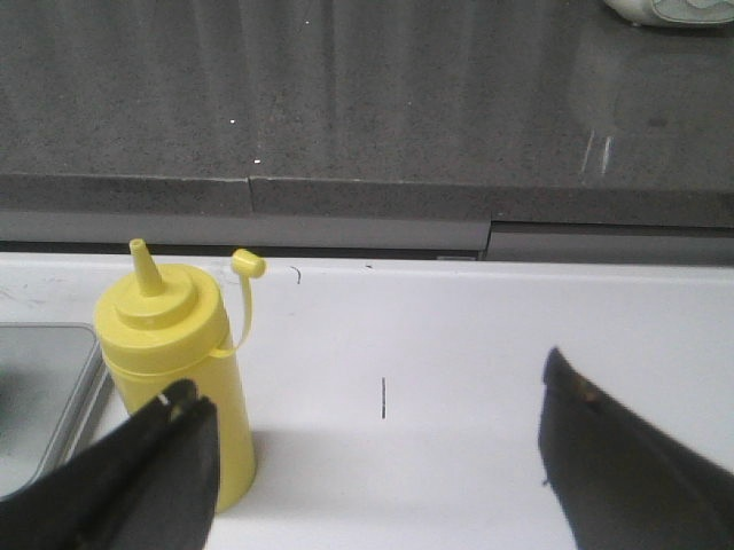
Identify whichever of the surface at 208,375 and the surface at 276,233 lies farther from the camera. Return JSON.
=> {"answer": "surface at 276,233"}
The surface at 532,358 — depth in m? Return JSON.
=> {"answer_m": 0.465}
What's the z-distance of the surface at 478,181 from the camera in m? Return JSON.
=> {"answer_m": 0.501}
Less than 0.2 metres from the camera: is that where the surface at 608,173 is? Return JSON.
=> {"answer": false}
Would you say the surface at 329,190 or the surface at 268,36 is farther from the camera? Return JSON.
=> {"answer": "surface at 268,36"}
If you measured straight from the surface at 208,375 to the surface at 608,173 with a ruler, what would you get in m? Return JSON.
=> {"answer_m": 0.399}
